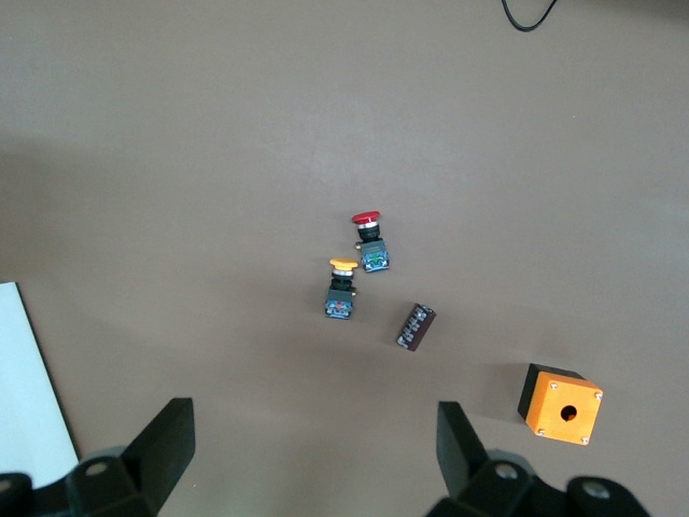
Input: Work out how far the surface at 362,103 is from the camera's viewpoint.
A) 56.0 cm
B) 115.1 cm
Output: A
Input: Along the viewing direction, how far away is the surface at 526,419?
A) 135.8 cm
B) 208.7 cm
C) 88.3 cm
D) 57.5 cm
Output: D
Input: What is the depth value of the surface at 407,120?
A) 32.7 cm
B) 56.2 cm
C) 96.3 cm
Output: B
